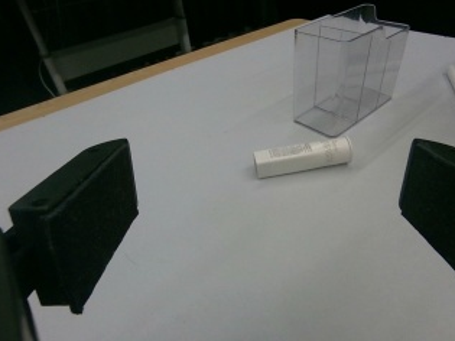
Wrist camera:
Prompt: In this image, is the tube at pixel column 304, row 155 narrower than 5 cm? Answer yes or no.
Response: Yes.

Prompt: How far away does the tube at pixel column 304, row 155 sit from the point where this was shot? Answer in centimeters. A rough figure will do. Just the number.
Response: 28

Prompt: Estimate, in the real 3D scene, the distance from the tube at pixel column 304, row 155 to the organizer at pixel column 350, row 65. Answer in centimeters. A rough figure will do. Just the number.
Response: 9

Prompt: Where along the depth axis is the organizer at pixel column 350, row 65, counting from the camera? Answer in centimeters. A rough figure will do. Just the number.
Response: 29

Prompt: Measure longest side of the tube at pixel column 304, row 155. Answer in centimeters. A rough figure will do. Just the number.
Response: 9

